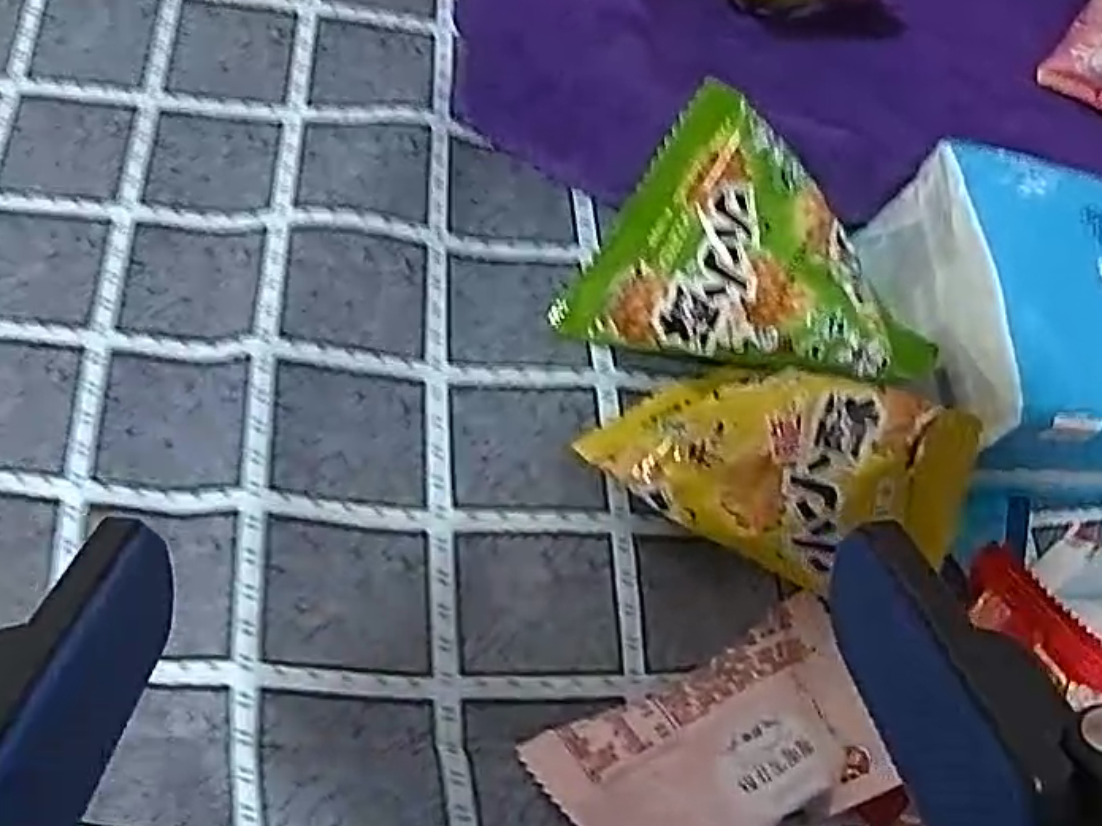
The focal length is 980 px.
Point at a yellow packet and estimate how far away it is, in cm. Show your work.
Location: (782, 457)
Edge pixels: (753, 562), (792, 369)
Size in the image = √((792 - 753)² + (562 - 369)²) = 197 px
True size ≈ 4.4 cm
Depth = focal length × true size / size in the image = 980 × 4.4 / 197 = 21.9 cm
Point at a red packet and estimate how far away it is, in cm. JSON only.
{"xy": [1061, 634], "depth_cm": 19.5}
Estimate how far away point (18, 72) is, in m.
0.257
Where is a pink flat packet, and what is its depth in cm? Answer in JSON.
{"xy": [712, 757], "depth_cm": 18.0}
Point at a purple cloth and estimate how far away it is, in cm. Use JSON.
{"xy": [931, 57], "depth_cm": 36.4}
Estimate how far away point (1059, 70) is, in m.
0.375
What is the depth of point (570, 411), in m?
0.240
